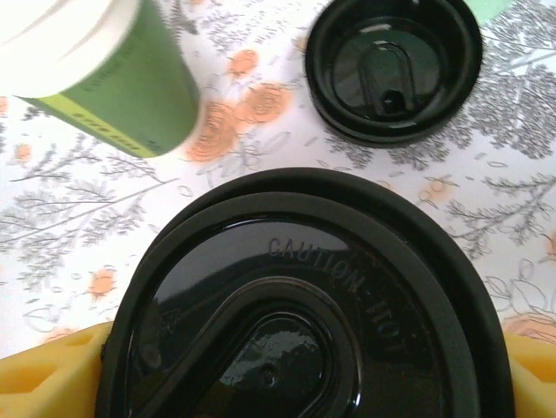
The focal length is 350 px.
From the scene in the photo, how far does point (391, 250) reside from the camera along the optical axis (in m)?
0.064

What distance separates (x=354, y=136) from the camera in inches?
7.15

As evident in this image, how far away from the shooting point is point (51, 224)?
0.240 metres

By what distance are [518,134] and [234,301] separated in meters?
0.194

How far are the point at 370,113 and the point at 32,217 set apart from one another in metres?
0.241

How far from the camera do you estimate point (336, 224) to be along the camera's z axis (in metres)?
0.067

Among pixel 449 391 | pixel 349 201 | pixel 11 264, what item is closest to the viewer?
pixel 449 391

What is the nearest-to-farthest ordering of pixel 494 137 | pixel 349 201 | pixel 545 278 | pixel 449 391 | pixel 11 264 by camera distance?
pixel 449 391 < pixel 349 201 < pixel 545 278 < pixel 494 137 < pixel 11 264

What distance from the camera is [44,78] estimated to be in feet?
0.435

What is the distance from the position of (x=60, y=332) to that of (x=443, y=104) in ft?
0.851

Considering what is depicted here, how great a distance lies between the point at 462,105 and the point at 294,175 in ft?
0.432

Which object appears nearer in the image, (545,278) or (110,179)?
(545,278)

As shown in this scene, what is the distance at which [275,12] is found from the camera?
0.815ft

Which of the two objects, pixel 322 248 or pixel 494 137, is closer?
pixel 322 248

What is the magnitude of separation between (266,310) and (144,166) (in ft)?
0.651

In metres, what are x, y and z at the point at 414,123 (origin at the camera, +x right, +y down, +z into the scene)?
(0.069, -0.043, 0.172)

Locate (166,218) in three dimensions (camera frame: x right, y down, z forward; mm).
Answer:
(-72, 6, 221)

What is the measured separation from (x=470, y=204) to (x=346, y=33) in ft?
0.384

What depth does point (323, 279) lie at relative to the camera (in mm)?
65

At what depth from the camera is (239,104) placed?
0.233m

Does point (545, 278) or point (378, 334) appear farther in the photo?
point (545, 278)

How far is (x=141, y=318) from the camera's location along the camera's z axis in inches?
2.91

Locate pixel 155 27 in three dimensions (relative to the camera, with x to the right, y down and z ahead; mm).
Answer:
(-58, -86, 163)
